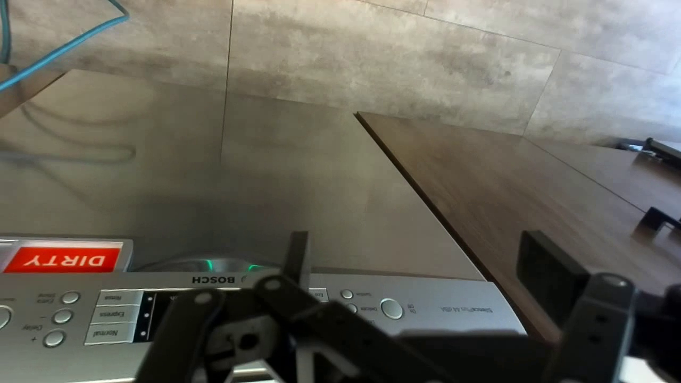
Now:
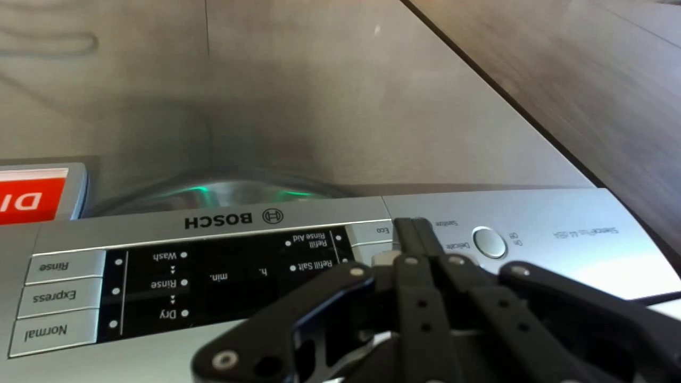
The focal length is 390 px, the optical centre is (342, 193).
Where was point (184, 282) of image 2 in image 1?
hidden
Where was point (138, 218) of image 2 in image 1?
[163, 275]
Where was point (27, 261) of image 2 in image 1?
[98, 293]
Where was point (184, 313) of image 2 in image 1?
hidden
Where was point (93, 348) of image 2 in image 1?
[130, 345]
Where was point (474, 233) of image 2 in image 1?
[382, 302]
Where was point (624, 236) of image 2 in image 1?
[496, 315]
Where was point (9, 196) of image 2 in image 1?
[85, 256]
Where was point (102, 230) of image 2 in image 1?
[142, 280]
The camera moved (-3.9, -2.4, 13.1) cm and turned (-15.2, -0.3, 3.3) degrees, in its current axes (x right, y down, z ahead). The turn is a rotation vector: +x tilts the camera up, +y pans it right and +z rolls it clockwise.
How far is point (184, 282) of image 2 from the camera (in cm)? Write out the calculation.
In image 1: hidden, so can't triangulate
Estimated depth ≈ 18.4 cm
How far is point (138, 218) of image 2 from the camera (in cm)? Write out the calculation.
In image 1: (163, 275)
Lens distortion: small
Corrected for the turn = (163, 275) rotated by (15.2, 0.3, -3.3) degrees = (171, 180)
Shift in y = 180 - 218 = -38 px
Pixels from centre = 180 - 193 = -13 px
Depth = (focal length × move down - pixels from centre × move ahead) / shift = (390 × (-2.4) - (-13) × 13.1) / (-38) = (-936 - (-170.3)) / (-38) = -765.7 / (-38) = 20.2 cm
